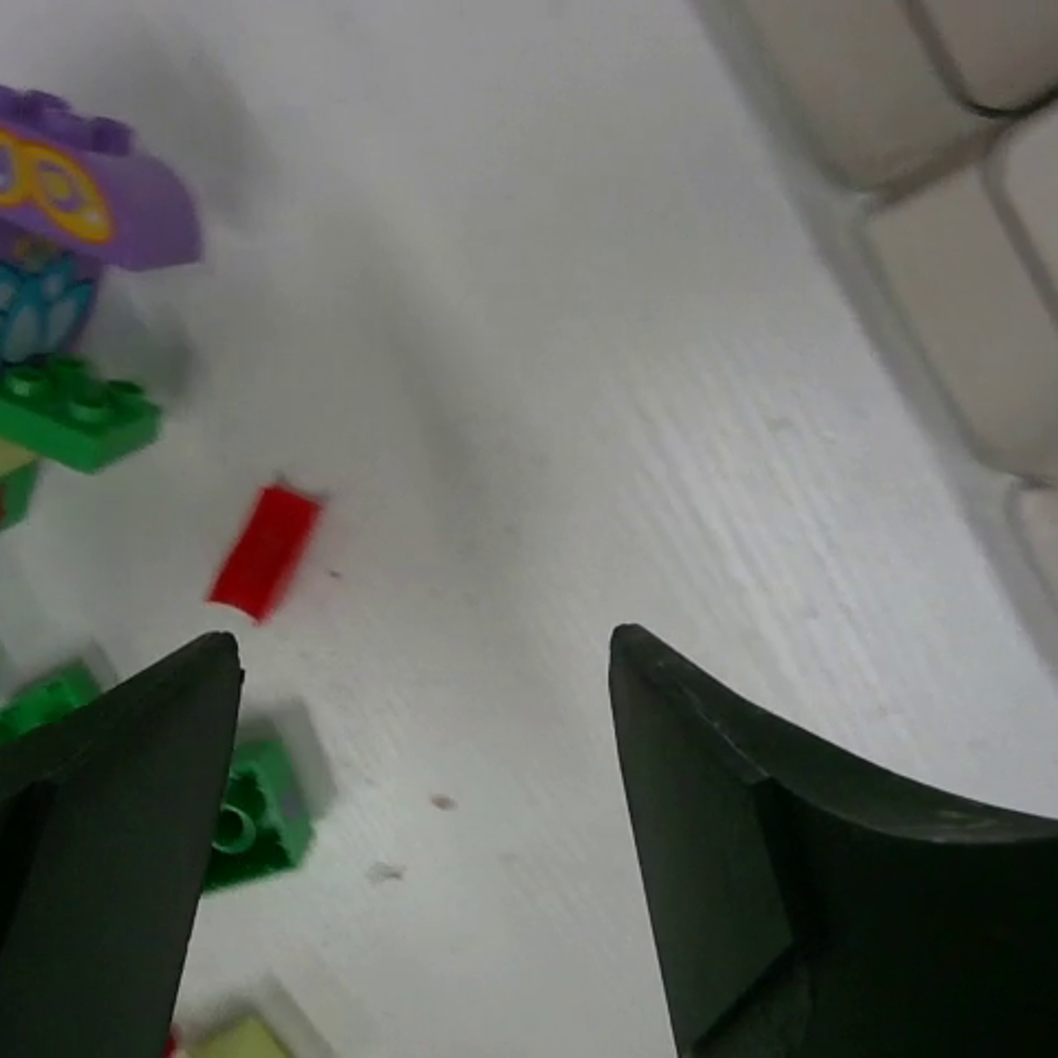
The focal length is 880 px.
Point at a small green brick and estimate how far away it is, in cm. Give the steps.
Position in the image: (265, 825)
Endpoints: (252, 880), (284, 749)
Apparent size = sqrt((284 - 252)^2 + (880 - 749)^2) = 135 px
Physical size ≈ 3.5 cm
Depth = focal length * physical size / apparent size = 880 * 3.5 / 135 = 22.8 cm
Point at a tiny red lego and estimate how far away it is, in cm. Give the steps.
Position in the image: (256, 574)
Endpoints: (240, 606), (297, 492)
Apparent size = sqrt((297 - 240)^2 + (606 - 492)^2) = 127 px
Physical size ≈ 3.3 cm
Depth = focal length * physical size / apparent size = 880 * 3.3 / 127 = 22.9 cm
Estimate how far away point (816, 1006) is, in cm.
6.6
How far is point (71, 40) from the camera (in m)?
0.222
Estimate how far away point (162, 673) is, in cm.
12.0
